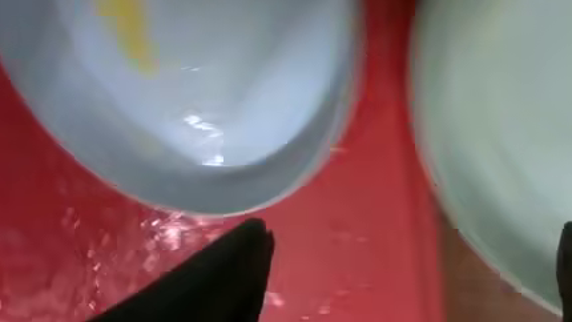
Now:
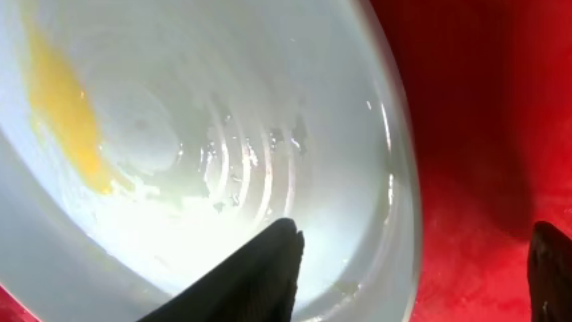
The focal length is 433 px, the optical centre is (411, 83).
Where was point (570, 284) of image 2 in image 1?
on the gripper
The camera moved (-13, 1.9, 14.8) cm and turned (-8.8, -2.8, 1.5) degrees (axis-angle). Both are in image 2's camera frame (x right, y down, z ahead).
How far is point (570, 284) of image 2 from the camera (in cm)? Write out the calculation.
Match in image 1: it moves with the camera, so can't triangulate
Depth by eye: about 7.0 cm
